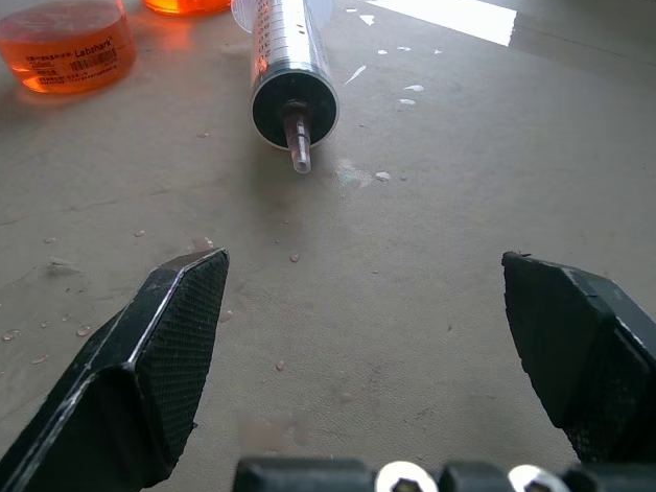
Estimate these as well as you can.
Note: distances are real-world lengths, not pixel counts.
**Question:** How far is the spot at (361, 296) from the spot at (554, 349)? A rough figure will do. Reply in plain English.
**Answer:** Approximately 71 millimeters.

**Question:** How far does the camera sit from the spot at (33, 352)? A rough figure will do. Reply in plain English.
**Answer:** Approximately 129 millimeters.

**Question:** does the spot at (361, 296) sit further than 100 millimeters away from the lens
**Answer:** yes

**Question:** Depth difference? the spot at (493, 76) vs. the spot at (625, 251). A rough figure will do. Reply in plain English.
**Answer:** About 95 millimeters.

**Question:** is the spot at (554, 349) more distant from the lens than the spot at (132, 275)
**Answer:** no

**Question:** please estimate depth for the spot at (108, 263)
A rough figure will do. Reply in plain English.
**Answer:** 153 millimeters or so.

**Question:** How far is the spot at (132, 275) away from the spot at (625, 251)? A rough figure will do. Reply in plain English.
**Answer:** My estimate is 182 millimeters.

